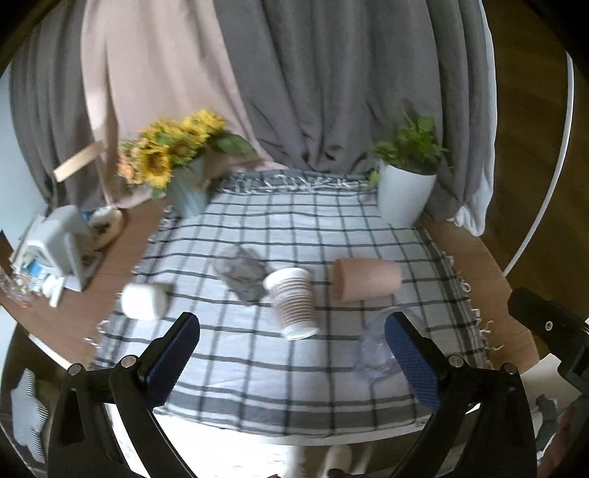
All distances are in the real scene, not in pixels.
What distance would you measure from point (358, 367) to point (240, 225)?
401 millimetres

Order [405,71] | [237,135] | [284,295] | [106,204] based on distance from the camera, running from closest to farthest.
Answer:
1. [284,295]
2. [405,71]
3. [237,135]
4. [106,204]

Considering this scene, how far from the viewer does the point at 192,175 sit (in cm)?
48.5

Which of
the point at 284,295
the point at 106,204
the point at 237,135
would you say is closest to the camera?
the point at 284,295

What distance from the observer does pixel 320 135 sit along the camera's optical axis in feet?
1.805

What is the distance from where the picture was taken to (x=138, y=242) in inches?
20.21

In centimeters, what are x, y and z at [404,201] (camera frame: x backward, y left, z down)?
(-45.7, -25.2, -10.9)

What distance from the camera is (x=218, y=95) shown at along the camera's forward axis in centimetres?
46.7

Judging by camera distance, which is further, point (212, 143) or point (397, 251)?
point (212, 143)

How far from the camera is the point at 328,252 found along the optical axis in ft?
1.504

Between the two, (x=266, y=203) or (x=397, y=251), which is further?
(x=266, y=203)

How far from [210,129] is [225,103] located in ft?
0.374

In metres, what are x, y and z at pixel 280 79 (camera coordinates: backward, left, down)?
(-0.420, 0.026, -0.401)

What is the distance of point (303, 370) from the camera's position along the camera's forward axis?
0.940ft

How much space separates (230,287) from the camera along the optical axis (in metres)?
0.390

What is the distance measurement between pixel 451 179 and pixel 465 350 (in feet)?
1.335

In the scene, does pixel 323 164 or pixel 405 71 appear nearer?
pixel 405 71

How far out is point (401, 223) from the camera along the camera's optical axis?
0.504 metres

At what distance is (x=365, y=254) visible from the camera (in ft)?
1.472

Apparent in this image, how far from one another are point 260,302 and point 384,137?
1.777 ft

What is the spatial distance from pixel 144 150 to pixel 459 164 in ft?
2.339

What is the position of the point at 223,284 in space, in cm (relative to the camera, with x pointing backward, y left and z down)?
(-40.4, 12.8, 6.4)

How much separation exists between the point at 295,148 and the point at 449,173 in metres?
0.421
